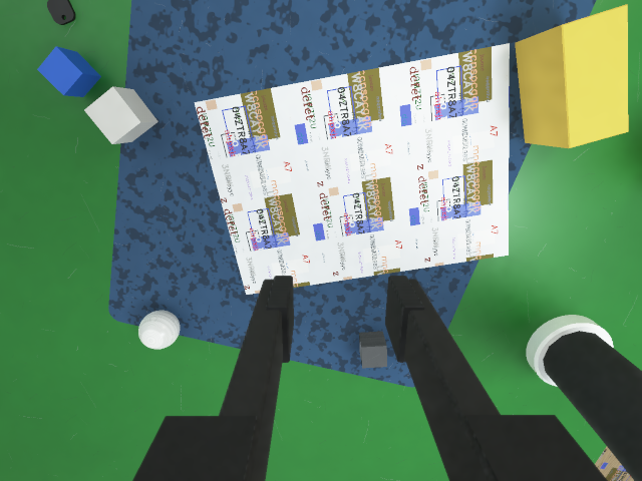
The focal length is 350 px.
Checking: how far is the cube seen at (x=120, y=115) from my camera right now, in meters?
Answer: Around 0.309 m.
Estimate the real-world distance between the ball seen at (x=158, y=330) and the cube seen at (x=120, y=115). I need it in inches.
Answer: Roughly 8.6 in in a straight line.
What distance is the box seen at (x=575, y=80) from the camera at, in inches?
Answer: Looks like 10.5 in.
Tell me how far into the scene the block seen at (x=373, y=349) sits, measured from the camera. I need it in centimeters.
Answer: 39.6 cm.
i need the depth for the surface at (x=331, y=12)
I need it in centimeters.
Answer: Estimated at 31.2 cm.
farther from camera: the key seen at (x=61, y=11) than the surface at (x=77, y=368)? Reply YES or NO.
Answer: NO
